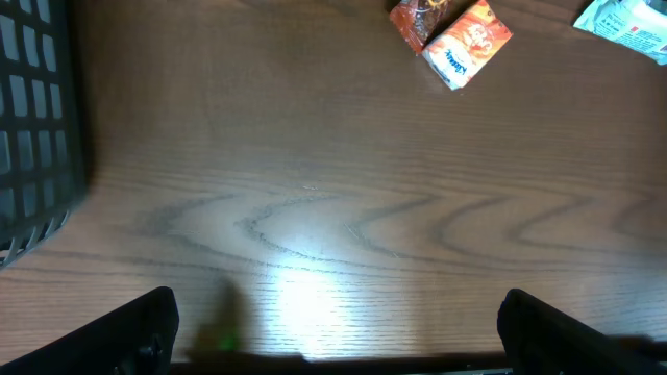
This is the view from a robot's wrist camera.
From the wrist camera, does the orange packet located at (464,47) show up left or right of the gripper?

Right

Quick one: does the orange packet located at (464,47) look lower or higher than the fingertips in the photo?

Higher

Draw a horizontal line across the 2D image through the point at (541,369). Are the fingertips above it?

Yes

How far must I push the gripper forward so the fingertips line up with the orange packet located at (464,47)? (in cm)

27.9 centimetres

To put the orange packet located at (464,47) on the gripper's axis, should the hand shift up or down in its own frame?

Up

